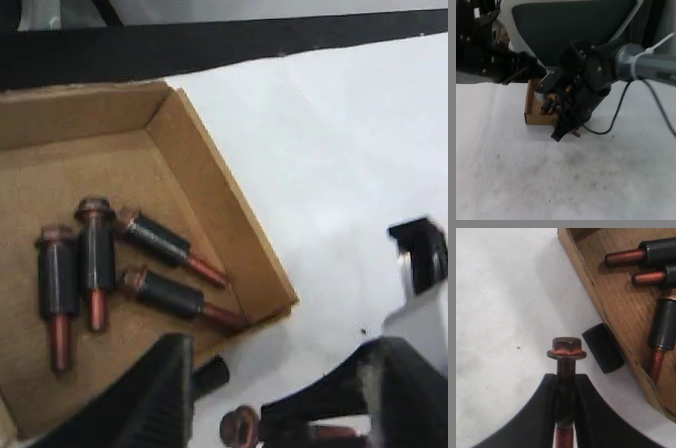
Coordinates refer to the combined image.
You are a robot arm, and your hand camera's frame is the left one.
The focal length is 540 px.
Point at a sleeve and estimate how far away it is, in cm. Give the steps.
Location: (212, 373)
Edges: (200, 367), (215, 390)
Size in pixels = √((215 − 200)² + (390 − 367)²) = 27 px
Actual size ≈ 1.4 cm
Depth = focal length × actual size ÷ size in pixels = 540 × 1.4 ÷ 27 = 28.0 cm
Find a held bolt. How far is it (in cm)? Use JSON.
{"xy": [238, 430], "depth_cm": 22.9}
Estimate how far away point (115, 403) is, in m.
0.09
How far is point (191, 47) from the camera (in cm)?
40.7
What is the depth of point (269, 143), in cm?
40.3
